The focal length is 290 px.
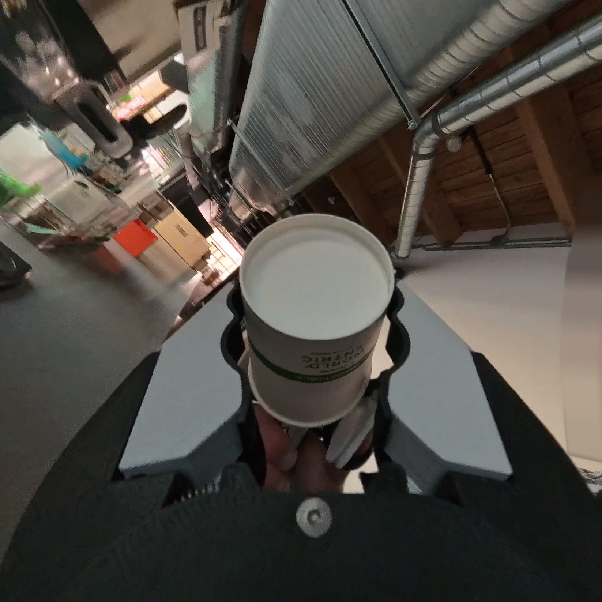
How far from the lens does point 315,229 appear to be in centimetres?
13.8

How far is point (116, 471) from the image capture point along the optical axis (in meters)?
0.060

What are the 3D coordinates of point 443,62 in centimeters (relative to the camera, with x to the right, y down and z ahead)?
(60.5, -99.9, 125.4)

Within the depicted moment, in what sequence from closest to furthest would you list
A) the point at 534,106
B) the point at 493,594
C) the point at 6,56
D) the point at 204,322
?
1. the point at 493,594
2. the point at 204,322
3. the point at 6,56
4. the point at 534,106

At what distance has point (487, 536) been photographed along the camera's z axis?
0.044 m

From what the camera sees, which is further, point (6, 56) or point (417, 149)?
point (417, 149)

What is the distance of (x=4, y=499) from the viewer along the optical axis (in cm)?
21.6

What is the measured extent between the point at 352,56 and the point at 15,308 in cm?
185.5

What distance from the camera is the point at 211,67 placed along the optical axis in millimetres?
3125

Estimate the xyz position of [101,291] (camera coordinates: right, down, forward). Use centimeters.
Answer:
(-43.3, -1.8, 67.4)

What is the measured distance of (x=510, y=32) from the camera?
3.452 ft

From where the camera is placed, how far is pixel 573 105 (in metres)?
1.692

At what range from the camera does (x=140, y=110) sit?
13.266ft

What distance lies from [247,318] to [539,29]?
2340mm

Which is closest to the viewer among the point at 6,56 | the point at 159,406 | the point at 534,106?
the point at 159,406

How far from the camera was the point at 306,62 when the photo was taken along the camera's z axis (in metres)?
1.894

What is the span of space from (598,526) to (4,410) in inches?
15.33

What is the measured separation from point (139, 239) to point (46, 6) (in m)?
1.001

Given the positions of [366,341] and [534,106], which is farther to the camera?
[534,106]

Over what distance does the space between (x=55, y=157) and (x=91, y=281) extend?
10.04 inches

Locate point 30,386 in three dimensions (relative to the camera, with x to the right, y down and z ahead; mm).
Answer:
(-277, 90, 316)

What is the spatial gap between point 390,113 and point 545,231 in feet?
5.412

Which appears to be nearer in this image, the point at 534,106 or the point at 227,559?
the point at 227,559
